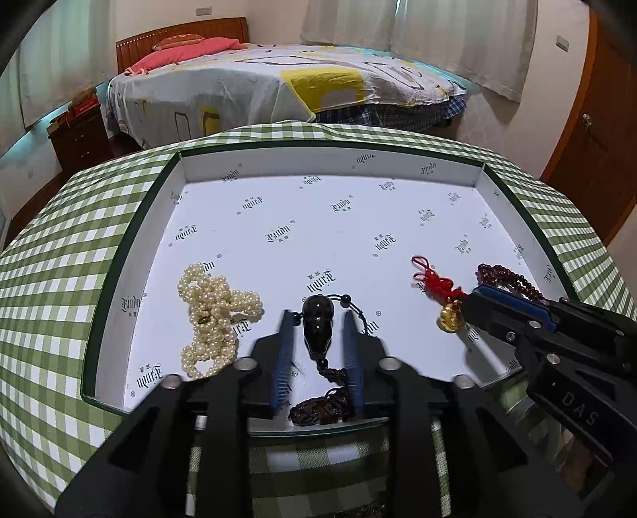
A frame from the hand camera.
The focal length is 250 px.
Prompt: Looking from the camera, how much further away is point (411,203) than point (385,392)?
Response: About 141mm.

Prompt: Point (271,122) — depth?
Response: About 360mm.

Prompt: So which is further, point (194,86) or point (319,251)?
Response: Point (194,86).

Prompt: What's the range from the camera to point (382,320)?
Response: About 136mm.

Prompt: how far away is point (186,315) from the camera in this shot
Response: About 126mm.

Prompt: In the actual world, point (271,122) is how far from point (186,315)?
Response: About 347mm.

